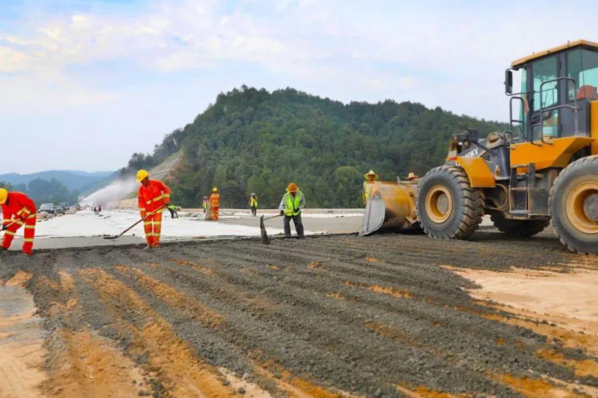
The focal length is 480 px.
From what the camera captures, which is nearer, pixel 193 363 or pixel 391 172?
pixel 193 363

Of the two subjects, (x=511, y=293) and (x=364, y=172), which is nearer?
(x=511, y=293)

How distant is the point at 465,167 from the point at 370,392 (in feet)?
24.1

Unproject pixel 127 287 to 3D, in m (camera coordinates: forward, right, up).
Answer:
(5.81, -2.05, -1.05)

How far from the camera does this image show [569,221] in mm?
7001

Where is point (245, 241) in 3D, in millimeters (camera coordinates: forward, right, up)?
(10957, -1220, -950)

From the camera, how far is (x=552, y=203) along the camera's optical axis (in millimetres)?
7213

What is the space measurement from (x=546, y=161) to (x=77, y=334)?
281 inches

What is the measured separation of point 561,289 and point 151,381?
3859mm

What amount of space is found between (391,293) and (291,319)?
124cm

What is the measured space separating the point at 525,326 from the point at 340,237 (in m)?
7.30

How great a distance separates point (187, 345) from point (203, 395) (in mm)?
860

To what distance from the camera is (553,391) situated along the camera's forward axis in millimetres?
2645

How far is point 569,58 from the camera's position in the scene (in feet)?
25.7

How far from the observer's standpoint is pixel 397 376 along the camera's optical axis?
2.89m

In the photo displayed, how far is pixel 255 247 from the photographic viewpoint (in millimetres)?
9225

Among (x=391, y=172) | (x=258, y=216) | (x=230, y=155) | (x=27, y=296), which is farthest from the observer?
(x=230, y=155)

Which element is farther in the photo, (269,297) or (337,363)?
(269,297)

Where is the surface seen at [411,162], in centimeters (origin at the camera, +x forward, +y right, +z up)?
(5806, 1357, 441)

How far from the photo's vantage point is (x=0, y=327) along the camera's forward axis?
4.39 meters

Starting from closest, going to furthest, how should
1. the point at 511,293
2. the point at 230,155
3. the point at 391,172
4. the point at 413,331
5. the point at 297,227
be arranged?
the point at 413,331
the point at 511,293
the point at 297,227
the point at 391,172
the point at 230,155

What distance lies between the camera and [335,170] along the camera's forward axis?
60499mm

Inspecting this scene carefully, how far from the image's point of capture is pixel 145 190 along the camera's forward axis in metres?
10.7
